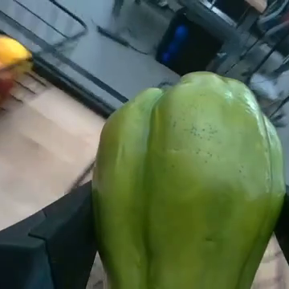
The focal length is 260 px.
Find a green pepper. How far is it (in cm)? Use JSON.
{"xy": [186, 177], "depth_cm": 7.6}
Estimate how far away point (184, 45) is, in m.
2.358
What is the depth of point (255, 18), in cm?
235.0
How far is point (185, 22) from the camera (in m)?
2.239
